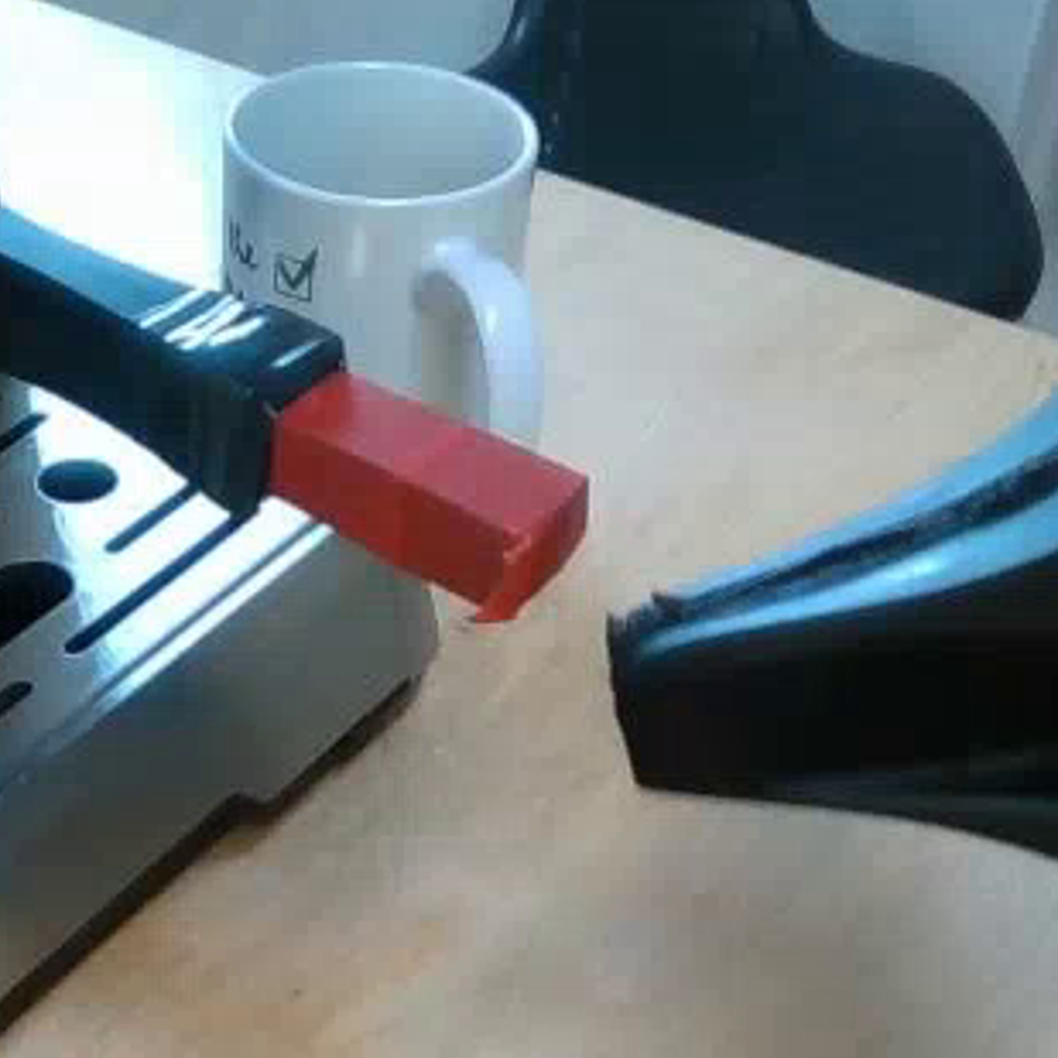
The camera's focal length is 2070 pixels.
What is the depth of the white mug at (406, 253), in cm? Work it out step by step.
Real size ~ 7.6 cm
Endpoints: (224, 253), (522, 253)
Apparent size = 522 - 224 = 298 px
Distance from the camera = focal length * real size / apparent size = 2070 * 7.6 / 298 = 52.8 cm
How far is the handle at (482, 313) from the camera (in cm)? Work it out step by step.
Real size ~ 4.8 cm
Endpoints: (443, 245), (540, 414)
Apparent size = sqrt((540 - 443)**2 + (414 - 245)**2) = 195 px
Distance from the camera = focal length * real size / apparent size = 2070 * 4.8 / 195 = 51.0 cm
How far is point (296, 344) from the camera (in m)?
0.32
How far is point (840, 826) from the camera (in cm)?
48.2
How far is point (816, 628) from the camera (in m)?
0.27
